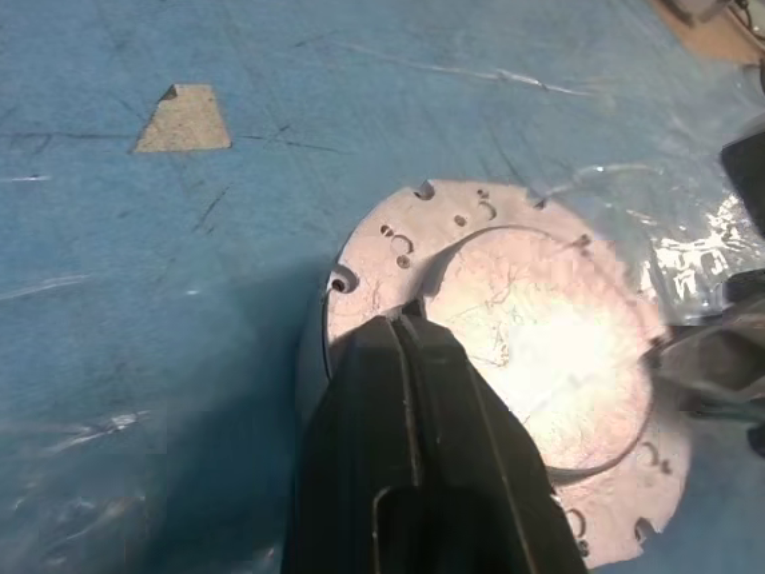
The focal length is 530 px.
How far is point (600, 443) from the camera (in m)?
0.113
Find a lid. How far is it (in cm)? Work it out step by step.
Position in the image: (512, 359)
Endpoints: (370, 212), (685, 476)
Apparent size = √((685 − 370)² + (476 − 212)²) = 411 px
Actual size ≈ 9.6 cm
Distance = focal length × actual size ÷ apparent size = 530 × 9.6 ÷ 411 = 12.4 cm
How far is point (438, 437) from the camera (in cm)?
6.5
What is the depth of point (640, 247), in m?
0.268
